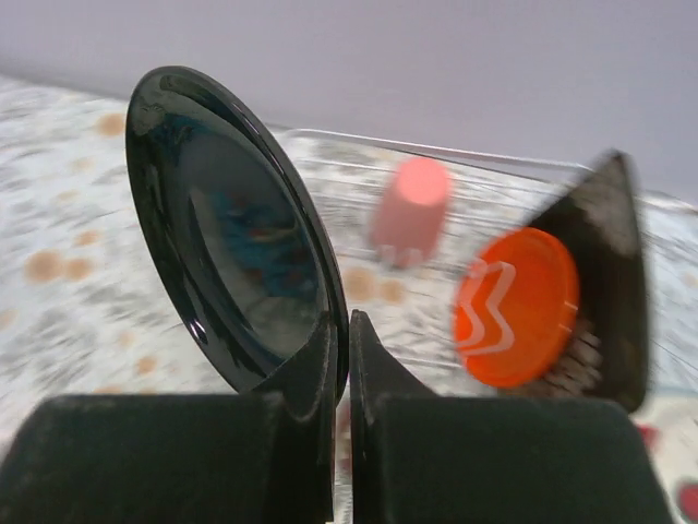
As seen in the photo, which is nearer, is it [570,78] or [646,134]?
[570,78]

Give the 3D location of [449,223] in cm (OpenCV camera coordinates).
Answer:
(12.0, -5.2, 51.4)

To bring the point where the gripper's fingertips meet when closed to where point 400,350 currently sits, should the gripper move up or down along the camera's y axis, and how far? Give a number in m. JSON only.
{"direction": "down", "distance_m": 0.071}

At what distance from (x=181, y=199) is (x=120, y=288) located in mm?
335

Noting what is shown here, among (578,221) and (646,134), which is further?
(646,134)

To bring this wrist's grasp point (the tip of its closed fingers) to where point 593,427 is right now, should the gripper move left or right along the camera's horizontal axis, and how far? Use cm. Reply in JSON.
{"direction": "right", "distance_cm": 2.0}

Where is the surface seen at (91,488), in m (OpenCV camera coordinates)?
(-0.019, 0.016, 0.030)

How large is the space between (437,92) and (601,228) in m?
0.236

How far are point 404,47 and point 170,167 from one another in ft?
1.060

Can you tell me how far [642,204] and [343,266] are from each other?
38.4 centimetres

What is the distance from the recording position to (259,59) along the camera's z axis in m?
0.481

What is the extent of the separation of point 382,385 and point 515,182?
0.512 m

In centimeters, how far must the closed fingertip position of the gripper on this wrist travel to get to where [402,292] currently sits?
33.8

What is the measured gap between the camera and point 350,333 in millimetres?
122

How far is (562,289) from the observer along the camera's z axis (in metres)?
0.345

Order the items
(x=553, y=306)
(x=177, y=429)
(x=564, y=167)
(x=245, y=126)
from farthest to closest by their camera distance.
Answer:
(x=564, y=167), (x=553, y=306), (x=245, y=126), (x=177, y=429)

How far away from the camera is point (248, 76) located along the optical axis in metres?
0.509

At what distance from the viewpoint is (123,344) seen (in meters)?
0.455

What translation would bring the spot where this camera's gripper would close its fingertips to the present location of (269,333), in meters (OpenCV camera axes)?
(-0.035, 0.012, 0.048)

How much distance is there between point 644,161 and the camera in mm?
498

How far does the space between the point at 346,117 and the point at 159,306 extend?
0.315 meters

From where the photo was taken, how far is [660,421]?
42.4 centimetres

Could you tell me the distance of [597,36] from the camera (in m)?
0.371

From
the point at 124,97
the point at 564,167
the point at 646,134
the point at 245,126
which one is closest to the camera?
the point at 245,126

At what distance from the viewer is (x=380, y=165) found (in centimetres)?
54.2

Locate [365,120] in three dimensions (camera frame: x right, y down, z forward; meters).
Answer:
(0.021, -0.182, 0.535)

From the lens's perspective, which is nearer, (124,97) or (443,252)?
(443,252)
